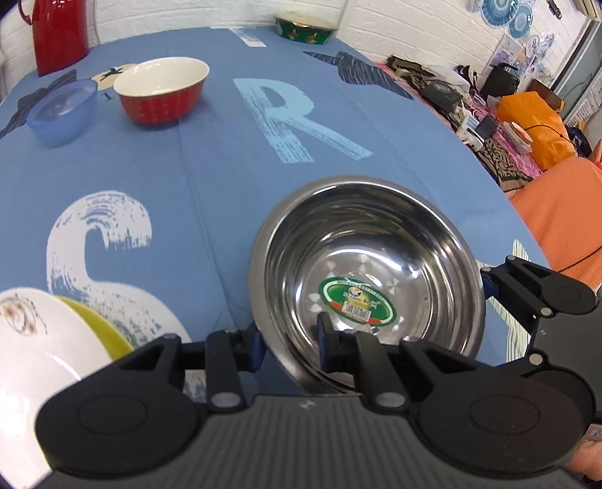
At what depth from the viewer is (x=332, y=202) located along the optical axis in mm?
170

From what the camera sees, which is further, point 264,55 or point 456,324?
point 264,55

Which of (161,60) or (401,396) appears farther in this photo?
(161,60)

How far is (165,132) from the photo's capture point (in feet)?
0.816

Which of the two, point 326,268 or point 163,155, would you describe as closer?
point 326,268

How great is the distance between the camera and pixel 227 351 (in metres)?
0.084

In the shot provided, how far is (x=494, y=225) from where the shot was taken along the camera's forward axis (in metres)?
0.313

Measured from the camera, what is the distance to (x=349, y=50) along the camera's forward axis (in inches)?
22.00

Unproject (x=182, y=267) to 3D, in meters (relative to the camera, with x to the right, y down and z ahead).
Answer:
(-0.090, 0.012, 0.182)

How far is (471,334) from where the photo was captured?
0.137 m

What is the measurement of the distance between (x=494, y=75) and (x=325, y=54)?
41.96 inches

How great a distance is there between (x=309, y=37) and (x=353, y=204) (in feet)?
1.846

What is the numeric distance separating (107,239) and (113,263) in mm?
24

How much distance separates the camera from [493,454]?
0.036 meters

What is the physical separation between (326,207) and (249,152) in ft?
0.435

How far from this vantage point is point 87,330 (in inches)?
3.94

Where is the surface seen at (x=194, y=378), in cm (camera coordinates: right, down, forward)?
(-7.0, 7.7, 14.6)
